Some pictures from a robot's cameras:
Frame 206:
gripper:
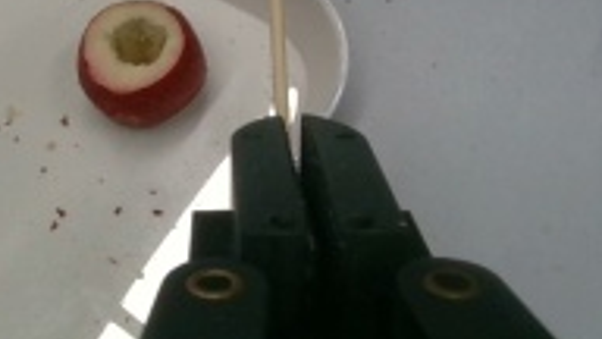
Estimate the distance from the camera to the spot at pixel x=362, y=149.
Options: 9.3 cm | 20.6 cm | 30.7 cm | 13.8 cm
9.3 cm

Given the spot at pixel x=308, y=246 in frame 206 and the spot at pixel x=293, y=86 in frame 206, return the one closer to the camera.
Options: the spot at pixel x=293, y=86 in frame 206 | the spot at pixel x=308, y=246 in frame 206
the spot at pixel x=308, y=246 in frame 206

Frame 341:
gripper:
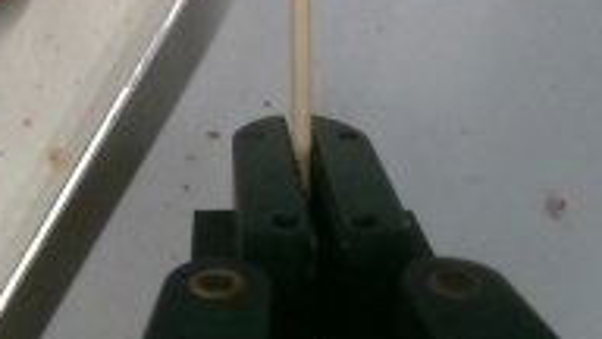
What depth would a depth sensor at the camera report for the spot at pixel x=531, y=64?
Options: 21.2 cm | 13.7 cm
13.7 cm

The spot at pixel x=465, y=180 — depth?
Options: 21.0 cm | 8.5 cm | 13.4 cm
13.4 cm

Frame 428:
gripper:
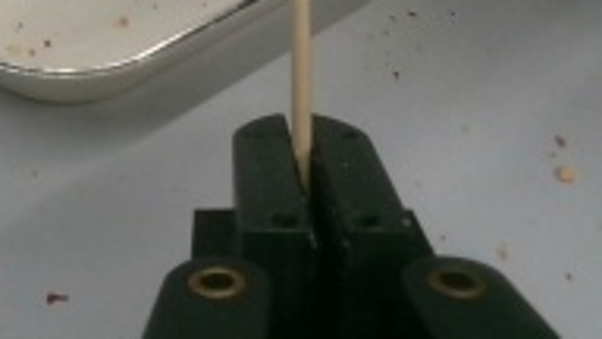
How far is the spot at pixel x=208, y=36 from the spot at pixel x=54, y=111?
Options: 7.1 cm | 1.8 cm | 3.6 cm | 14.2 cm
3.6 cm

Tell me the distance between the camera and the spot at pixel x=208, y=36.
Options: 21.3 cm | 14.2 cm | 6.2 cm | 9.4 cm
14.2 cm

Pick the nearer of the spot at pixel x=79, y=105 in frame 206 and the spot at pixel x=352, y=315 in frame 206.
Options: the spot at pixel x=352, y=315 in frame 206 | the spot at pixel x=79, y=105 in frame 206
the spot at pixel x=352, y=315 in frame 206

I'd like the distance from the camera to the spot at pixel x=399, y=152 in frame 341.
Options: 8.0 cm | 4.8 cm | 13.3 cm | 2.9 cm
13.3 cm

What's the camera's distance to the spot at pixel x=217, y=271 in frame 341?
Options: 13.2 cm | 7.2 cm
7.2 cm

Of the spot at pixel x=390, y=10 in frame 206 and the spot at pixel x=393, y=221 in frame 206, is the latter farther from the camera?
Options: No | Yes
No

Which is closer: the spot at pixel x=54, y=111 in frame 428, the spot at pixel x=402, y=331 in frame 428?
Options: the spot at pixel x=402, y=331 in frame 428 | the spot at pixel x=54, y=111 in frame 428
the spot at pixel x=402, y=331 in frame 428

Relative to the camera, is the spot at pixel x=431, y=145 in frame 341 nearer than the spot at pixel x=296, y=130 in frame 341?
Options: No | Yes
No

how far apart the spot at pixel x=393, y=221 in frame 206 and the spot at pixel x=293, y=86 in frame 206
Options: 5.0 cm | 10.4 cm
10.4 cm

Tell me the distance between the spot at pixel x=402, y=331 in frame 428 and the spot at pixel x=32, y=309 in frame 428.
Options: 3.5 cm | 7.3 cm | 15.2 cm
7.3 cm

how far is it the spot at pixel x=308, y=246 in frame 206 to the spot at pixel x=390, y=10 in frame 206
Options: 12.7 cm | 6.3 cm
12.7 cm

